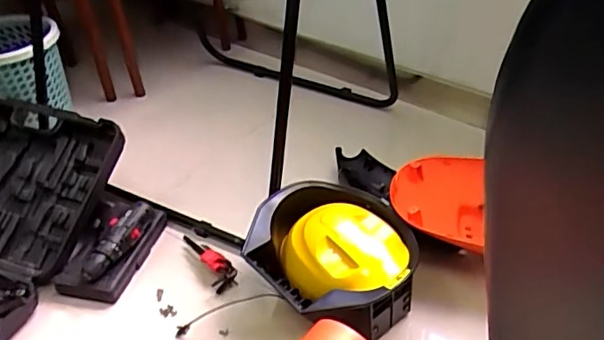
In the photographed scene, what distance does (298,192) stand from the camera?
107.3 cm

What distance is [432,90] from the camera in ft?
4.921

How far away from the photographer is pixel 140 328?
1022mm

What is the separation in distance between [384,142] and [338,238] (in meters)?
0.561

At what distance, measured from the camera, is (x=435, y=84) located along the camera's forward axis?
1.480 metres

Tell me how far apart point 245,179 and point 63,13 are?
0.774m

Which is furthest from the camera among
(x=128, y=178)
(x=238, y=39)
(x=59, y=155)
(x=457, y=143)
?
(x=238, y=39)

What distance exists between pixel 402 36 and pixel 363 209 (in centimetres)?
48.0

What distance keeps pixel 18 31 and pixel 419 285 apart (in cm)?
103.1

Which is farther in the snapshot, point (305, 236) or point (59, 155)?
point (59, 155)

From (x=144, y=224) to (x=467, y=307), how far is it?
653 millimetres

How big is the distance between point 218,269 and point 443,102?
32.03 inches

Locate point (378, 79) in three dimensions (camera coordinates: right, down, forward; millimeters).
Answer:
(201, -235, 1457)

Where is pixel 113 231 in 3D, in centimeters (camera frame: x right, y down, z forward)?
(-35.0, 11.7, 109.8)

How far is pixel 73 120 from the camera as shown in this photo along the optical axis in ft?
3.937

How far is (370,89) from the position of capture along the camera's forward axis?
58.06 inches

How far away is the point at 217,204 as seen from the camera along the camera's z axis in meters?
1.463

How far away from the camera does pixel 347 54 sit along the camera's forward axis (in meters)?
1.594

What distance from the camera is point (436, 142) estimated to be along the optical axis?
1.398 meters

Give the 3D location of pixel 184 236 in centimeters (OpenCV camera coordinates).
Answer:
(-23.5, 13.7, 117.0)

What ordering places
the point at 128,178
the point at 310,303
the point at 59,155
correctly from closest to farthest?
the point at 310,303, the point at 59,155, the point at 128,178

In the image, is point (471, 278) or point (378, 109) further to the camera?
point (378, 109)

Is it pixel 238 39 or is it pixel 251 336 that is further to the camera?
pixel 238 39
